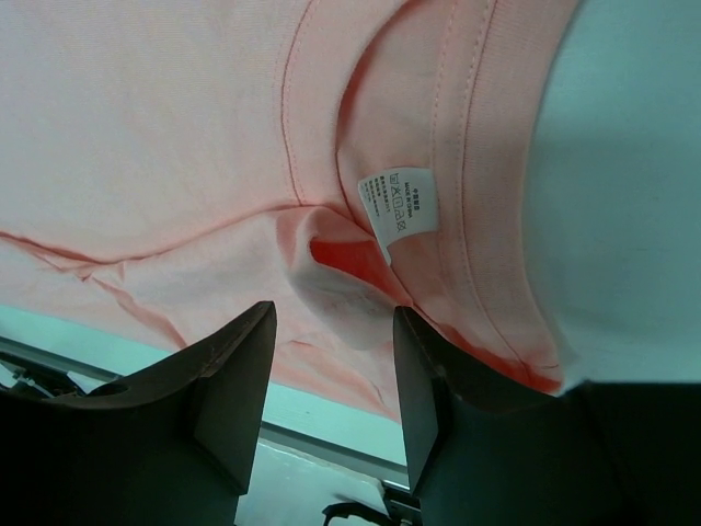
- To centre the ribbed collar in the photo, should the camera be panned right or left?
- Right
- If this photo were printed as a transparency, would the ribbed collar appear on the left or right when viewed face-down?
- Left
